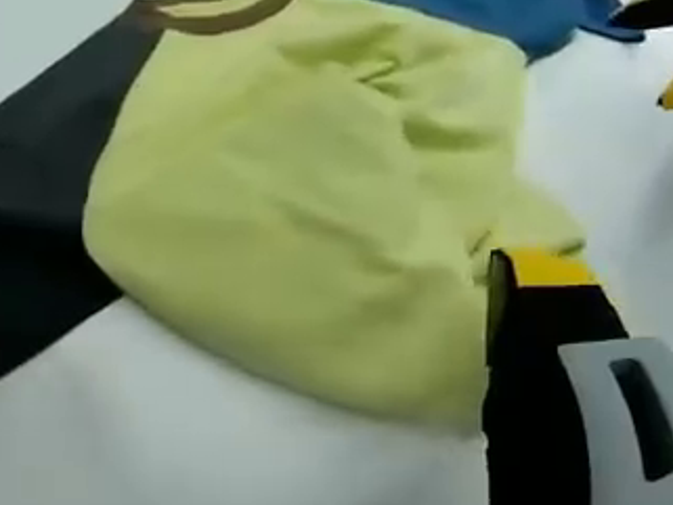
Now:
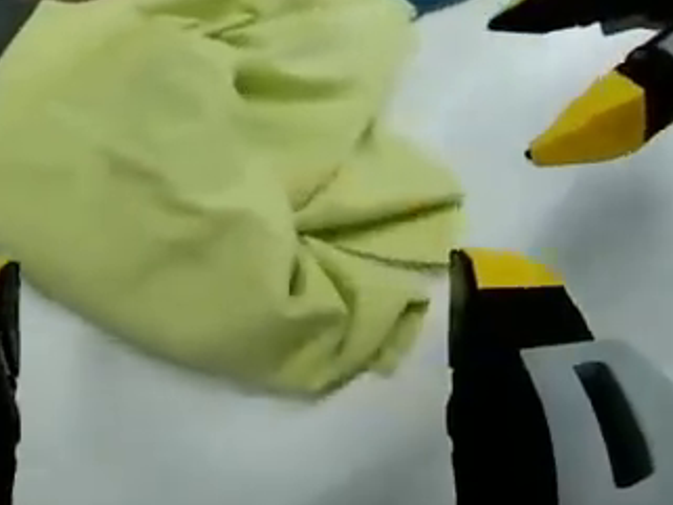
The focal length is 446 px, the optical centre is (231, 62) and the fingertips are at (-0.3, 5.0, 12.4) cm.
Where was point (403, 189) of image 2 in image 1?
[542, 235]
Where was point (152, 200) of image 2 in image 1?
[337, 255]
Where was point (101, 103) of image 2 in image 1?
[269, 150]
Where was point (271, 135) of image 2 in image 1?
[438, 186]
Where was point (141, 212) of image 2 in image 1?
[324, 268]
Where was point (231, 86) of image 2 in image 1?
[401, 137]
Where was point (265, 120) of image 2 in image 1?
[431, 171]
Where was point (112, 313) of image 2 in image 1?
[281, 366]
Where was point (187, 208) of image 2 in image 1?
[377, 263]
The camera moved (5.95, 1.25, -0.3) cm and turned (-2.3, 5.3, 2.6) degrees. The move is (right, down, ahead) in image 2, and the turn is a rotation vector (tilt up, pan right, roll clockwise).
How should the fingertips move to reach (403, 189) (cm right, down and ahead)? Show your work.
Match in image 1: (542, 235)
Lens distortion: too large to triangulate
Depth by eye: about 18.4 cm
Right of the camera: about 7.8 cm
Down from the camera: about 5.7 cm
Offset = (right, down, depth) - fingertips = (7.8, 5.7, 18.4) - (-0.3, 5.0, 12.4) = (8.1, 0.7, 6.0) cm
Would closing now pinch that exact spot? no
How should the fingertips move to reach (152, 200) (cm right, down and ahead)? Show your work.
Match in image 1: (337, 255)
Lens distortion: too large to triangulate
Depth by eye: about 15.3 cm
Right of the camera: about -2.8 cm
Down from the camera: about 4.9 cm
Offset = (right, down, depth) - fingertips = (-2.8, 4.9, 15.3) - (-0.3, 5.0, 12.4) = (-2.5, -0.1, 2.9) cm
Would closing now pinch that exact spot? no
